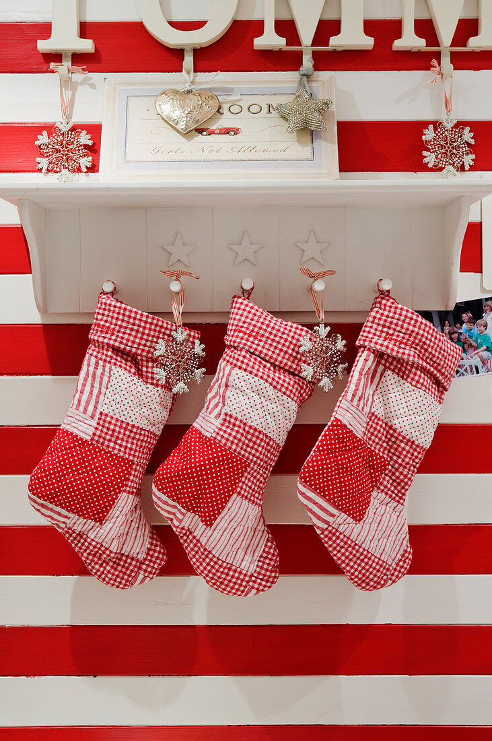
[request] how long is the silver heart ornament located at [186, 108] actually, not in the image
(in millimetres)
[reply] About 98 millimetres
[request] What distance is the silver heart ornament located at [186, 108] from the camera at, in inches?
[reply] About 42.0 inches
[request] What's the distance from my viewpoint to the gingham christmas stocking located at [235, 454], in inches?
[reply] About 39.3 inches
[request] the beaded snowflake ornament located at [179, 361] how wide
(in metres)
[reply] About 0.068 metres
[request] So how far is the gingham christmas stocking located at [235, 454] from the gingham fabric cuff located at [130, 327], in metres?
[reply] About 0.243 metres
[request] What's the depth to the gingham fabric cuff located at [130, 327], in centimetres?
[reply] About 102.4 centimetres
